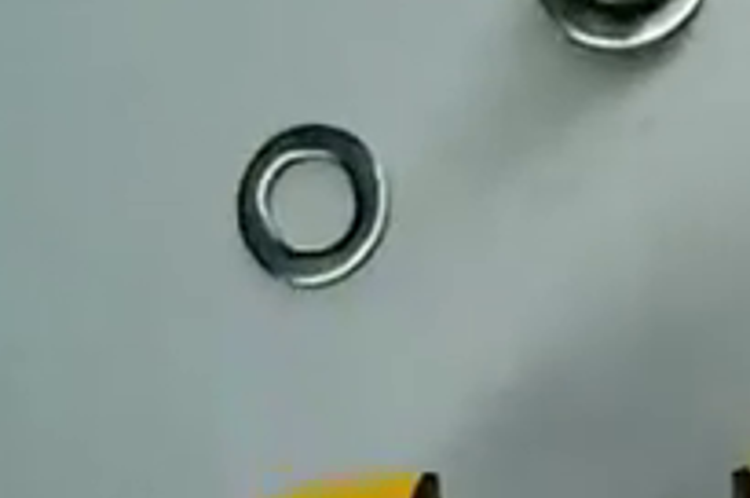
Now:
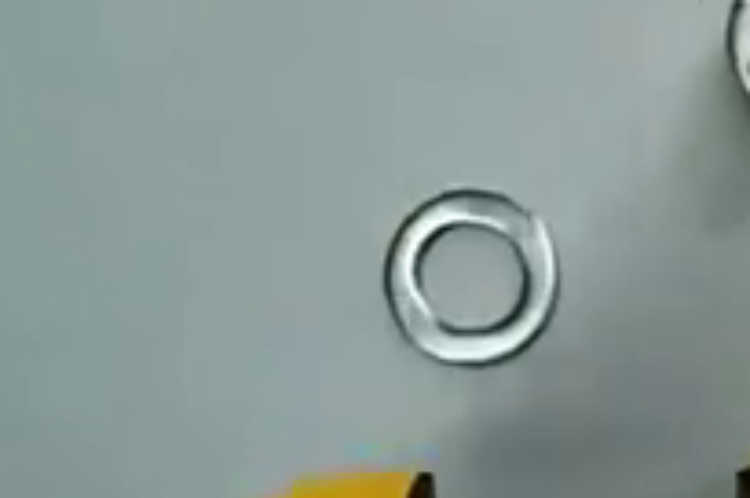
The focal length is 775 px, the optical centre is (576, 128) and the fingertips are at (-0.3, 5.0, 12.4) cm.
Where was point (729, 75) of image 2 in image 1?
[538, 3]
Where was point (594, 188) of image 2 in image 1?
[421, 116]
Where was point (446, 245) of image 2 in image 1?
[291, 177]
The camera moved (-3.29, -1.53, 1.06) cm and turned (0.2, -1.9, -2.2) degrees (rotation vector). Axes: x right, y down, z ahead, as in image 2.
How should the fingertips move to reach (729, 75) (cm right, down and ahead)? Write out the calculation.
Same point in image 1: (538, 3)
Lens distortion: small
Without the rotation = (538, 3) rotated by (-0.2, 1.9, 2.2) degrees = (569, 5)
Shift in x = 569 − 729 = -160 px
Pixels from centre = 569 − 576 = -7 px
Depth = (focal length × move right − pixels from centre × move ahead) ÷ shift = (775 × (-3.29) − (-7) × 1.06) ÷ (-160) = (-2549.75 − (-7.42)) ÷ (-160) = -2542.33 ÷ (-160) = 15.9 cm
Right of the camera = (x − centre x) × depth ÷ focal length = (729 − 576) × 15.9 ÷ 775 = 3.1 cm
Down from the camera = (y − centre y) × depth ÷ focal length = (75 − 128) × 15.9 ÷ 775 = -1.1 cm
From the fingertips = (right, down, depth) − fingertips = (3.1, -1.1, 15.9) − (-0.3, 5.0, 12.4) = (3.4, -6.1, 3.5) cm
Between the fingers? no
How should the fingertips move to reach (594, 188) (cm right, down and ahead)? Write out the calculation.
Same point in image 1: (421, 116)
Lens distortion: small
Without the rotation = (421, 116) rotated by (-0.2, 1.9, 2.2) degrees = (448, 113)
Shift in x = 448 − 594 = -146 px
Pixels from centre = 448 − 576 = -128 px
Depth = (focal length × move right − pixels from centre × move ahead) ÷ shift = (775 × (-3.29) − (-128) × 1.06) ÷ (-146) = (-2549.75 − (-135.68)) ÷ (-146) = -2414.07 ÷ (-146) = 16.5 cm
Right of the camera = (x − centre x) × depth ÷ focal length = (594 − 576) × 16.5 ÷ 775 = 0.4 cm
Down from the camera = (y − centre y) × depth ÷ focal length = (188 − 128) × 16.5 ÷ 775 = 1.3 cm
From the fingertips = (right, down, depth) − fingertips = (0.4, 1.3, 16.5) − (-0.3, 5.0, 12.4) = (0.7, -3.7, 4.1) cm
Between the fingers? no
